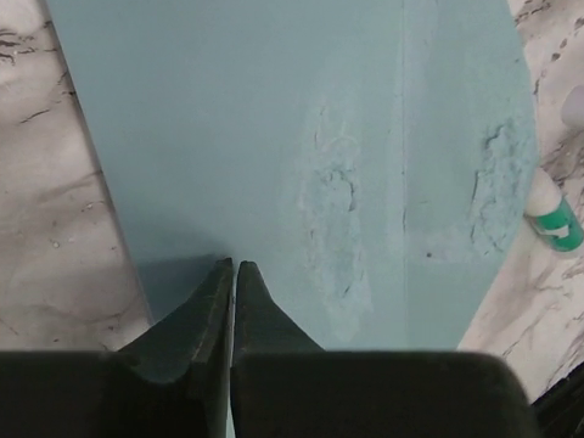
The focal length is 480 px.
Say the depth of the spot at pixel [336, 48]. 15.1 centimeters
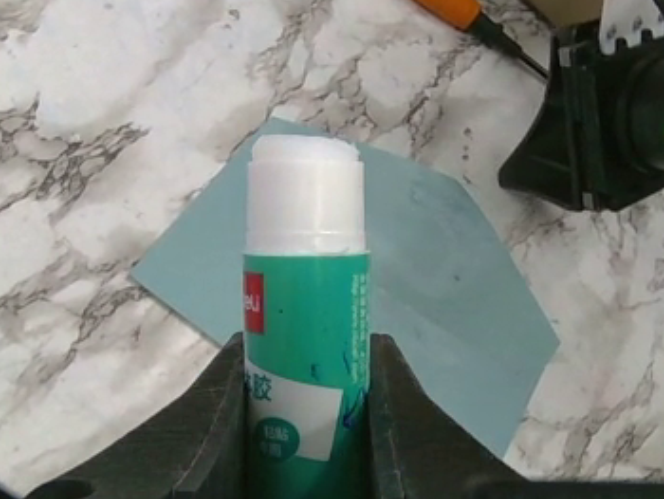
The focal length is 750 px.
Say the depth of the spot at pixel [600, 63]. 36.7 centimeters
